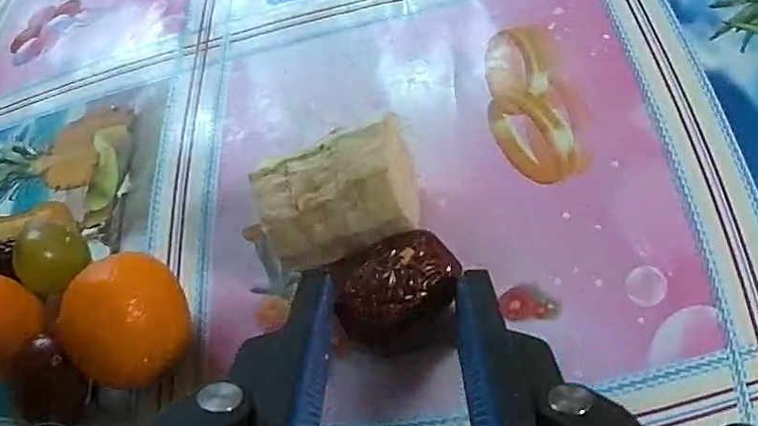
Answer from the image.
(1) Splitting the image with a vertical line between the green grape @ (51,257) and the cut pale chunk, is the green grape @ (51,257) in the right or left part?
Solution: left
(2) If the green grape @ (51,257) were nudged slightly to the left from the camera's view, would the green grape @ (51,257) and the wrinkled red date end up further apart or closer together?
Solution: further apart
